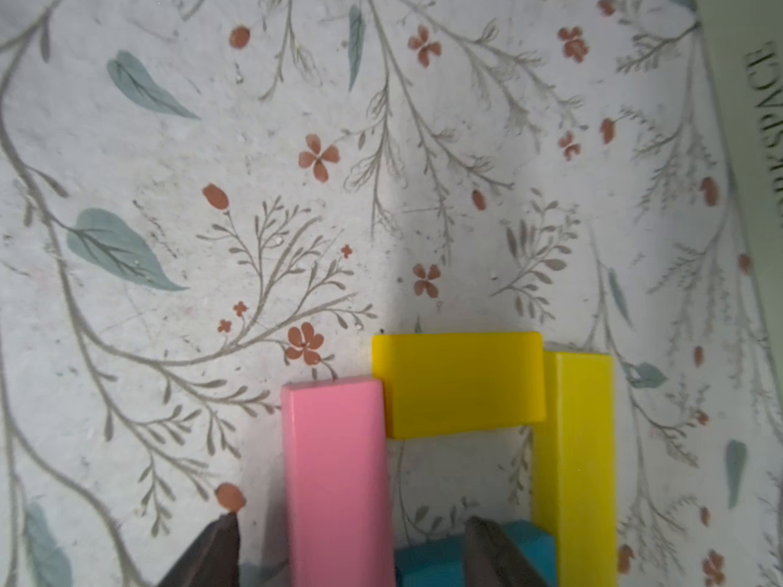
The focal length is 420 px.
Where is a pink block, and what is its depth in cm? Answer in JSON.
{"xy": [336, 474], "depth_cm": 12.0}
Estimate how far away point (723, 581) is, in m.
0.20
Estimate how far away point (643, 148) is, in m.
0.20
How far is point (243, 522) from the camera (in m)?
0.12
